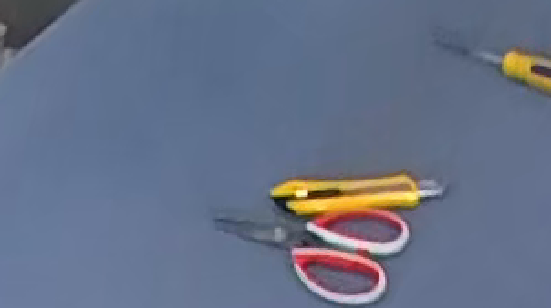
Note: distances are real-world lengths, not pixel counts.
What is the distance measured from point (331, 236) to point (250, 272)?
0.269 ft

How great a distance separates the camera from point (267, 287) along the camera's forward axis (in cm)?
94.8

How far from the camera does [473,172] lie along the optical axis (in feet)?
3.291

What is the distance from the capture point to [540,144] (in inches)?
39.25

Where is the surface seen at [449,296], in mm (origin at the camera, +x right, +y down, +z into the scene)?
(156, 127, 944)

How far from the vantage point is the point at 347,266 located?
37.50 inches

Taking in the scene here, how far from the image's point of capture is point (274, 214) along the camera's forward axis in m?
0.990

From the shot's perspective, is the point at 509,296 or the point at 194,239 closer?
the point at 509,296

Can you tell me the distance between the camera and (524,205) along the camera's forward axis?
978mm

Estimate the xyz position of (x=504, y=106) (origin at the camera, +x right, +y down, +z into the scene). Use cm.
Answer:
(22.9, -4.8, 105.6)

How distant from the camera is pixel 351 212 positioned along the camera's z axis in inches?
38.46

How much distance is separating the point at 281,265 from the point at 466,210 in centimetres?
18.1

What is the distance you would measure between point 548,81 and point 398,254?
9.32 inches

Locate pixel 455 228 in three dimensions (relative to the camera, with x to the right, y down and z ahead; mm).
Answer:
(166, 69, 975)

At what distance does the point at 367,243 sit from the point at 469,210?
0.104 m

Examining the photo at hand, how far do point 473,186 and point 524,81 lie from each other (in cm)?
13.1

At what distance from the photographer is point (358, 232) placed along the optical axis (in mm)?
968

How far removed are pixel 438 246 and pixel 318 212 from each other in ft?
0.377

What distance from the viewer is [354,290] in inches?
37.14

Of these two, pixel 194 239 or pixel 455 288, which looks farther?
pixel 194 239
